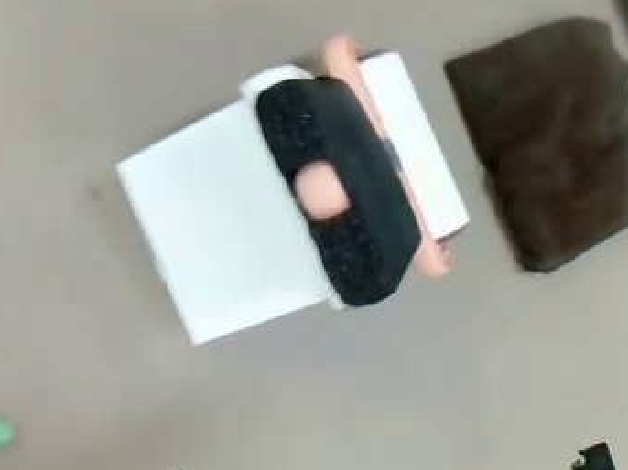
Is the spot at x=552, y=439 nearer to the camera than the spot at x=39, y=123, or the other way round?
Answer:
The spot at x=39, y=123
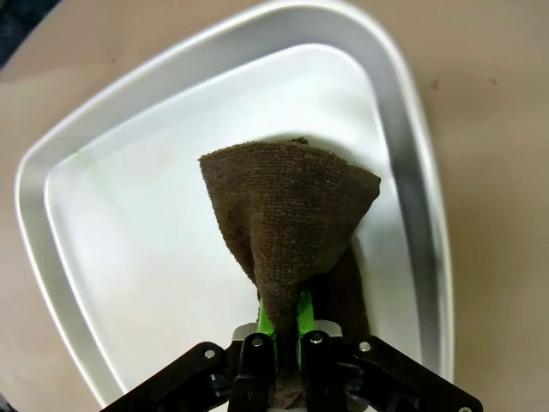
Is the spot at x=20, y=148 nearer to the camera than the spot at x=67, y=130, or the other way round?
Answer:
The spot at x=67, y=130
